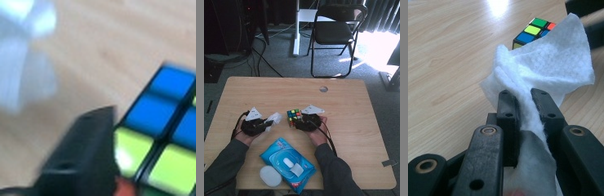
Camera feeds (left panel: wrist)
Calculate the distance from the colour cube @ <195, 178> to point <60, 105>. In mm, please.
127 mm
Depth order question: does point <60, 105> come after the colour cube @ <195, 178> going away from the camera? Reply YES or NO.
YES
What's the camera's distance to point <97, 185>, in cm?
7.9 cm
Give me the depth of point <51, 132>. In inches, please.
8.3 in
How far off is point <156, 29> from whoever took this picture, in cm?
26.5 cm
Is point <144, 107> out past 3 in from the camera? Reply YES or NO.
YES
